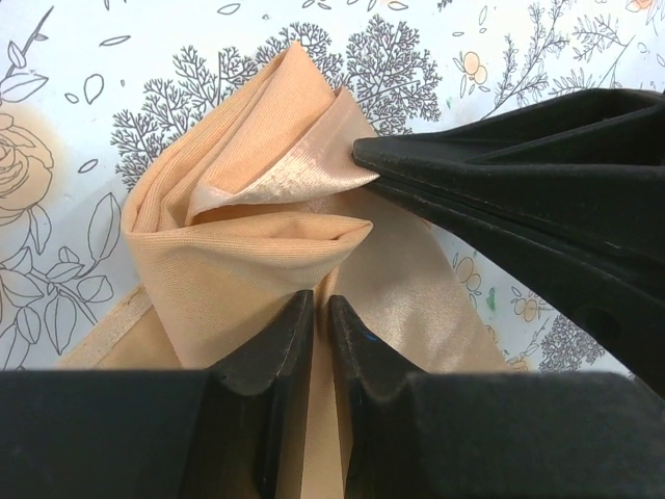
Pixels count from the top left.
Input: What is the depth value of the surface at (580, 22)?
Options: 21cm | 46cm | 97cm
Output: 21cm
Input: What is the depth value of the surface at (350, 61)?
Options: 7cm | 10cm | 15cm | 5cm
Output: 15cm
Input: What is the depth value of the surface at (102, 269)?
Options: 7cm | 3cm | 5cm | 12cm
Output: 12cm
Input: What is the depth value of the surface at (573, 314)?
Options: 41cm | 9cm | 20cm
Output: 9cm
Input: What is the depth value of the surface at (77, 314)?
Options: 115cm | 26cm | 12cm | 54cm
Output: 12cm
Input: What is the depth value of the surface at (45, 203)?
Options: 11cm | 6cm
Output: 11cm
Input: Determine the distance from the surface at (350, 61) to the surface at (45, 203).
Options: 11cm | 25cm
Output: 11cm
